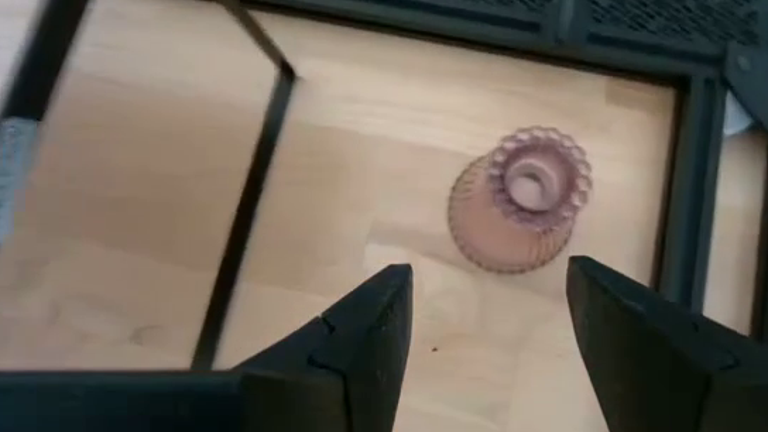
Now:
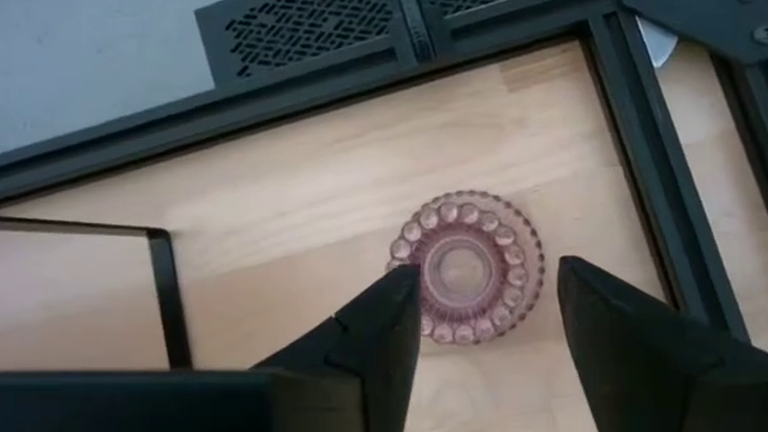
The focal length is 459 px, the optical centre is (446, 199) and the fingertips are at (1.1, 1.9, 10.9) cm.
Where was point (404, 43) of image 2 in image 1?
[550, 23]
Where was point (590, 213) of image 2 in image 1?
[618, 221]
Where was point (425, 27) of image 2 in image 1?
[570, 21]
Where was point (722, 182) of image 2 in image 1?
[731, 245]
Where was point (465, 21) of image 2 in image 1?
[602, 32]
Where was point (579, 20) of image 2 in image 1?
[684, 74]
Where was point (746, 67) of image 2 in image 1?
out of view
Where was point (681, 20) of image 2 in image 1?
[761, 109]
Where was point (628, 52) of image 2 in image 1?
[710, 114]
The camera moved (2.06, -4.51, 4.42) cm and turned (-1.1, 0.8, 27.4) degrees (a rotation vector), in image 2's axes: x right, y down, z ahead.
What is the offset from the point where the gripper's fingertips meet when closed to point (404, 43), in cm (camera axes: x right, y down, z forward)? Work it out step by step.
Match in image 1: (550, 23)
Lens distortion: small
Without the rotation = (550, 23) rotated by (1.1, -0.8, -27.4) degrees = (449, -13)
Shift in y = -13 - 43 = -56 px
Pixels from centre = -13 - 199 = -212 px
Depth = (focal length × move down - pixels from centre × move ahead) / shift = (459 × (-4.51) - (-212) × 4.42) / (-56) = (-2070.09 - (-937.04)) / (-56) = -1133.05 / (-56) = 20.2 cm
Right of the camera = (x - centre x) × depth / focal length = (404 - 446) × 20.2 / 459 = -1.8 cm
Down from the camera = (y - centre y) × depth / focal length = (43 - 199) × 20.2 / 459 = -6.9 cm
Offset = (right, down, depth) - fingertips = (-1.8, -6.9, 20.2) - (1.1, 1.9, 10.9) = (-2.9, -8.8, 9.3) cm
Would the fingertips close on that exact spot? no
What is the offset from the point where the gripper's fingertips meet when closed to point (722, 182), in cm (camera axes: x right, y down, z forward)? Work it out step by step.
Match in image 1: (731, 245)
Lens distortion: small
Without the rotation = (731, 245) rotated by (1.1, -0.8, -27.4) degrees = (710, 102)
Shift in y = 102 - 182 = -80 px
Pixels from centre = 102 - 199 = -97 px
Depth = (focal length × move down - pixels from centre × move ahead) / shift = (459 × (-4.51) - (-97) × 4.42) / (-80) = (-2070.09 - (-428.74)) / (-80) = -1641.35 / (-80) = 20.5 cm
Right of the camera = (x - centre x) × depth / focal length = (722 - 446) × 20.5 / 459 = 12.3 cm
Down from the camera = (y - centre y) × depth / focal length = (182 - 199) × 20.5 / 459 = -0.8 cm
Offset = (right, down, depth) - fingertips = (12.3, -0.8, 20.5) - (1.1, 1.9, 10.9) = (11.2, -2.7, 9.6) cm
Would the fingertips close on that exact spot? no
